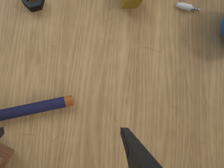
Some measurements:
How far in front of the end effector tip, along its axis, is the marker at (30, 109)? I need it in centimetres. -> Approx. 9.3 centimetres.
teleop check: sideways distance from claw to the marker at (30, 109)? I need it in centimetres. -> Maybe 5.4 centimetres to the left.
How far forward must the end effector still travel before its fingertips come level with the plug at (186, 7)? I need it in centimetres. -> 16.9 centimetres.
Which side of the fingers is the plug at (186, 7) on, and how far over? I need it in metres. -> Looks like 0.158 metres to the right.
